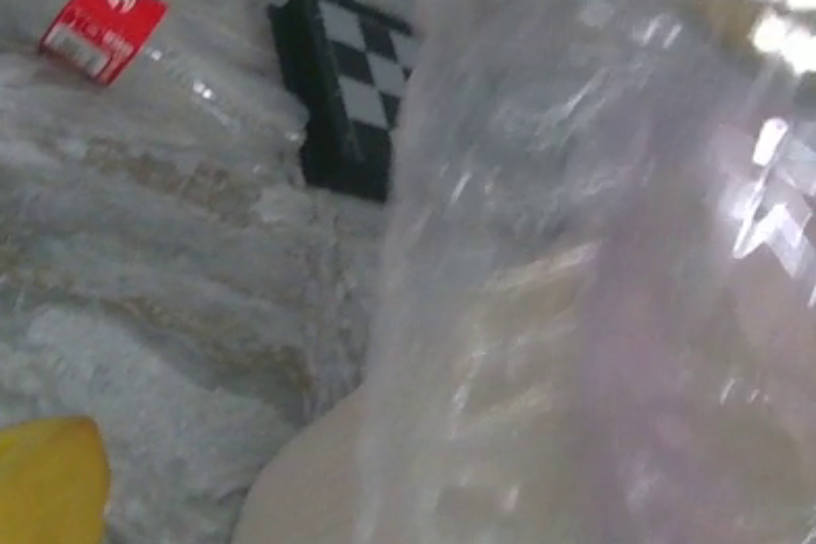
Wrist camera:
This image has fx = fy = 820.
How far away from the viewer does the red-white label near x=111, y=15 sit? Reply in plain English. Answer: The camera is 46.7 cm from the red-white label near x=111, y=15.
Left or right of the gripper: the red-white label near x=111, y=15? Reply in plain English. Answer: I'd say left.
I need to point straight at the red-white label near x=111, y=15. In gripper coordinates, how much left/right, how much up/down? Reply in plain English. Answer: Aligning the claw with the red-white label near x=111, y=15 in the tool frame takes 20.7 cm to the left and 5.8 cm down.
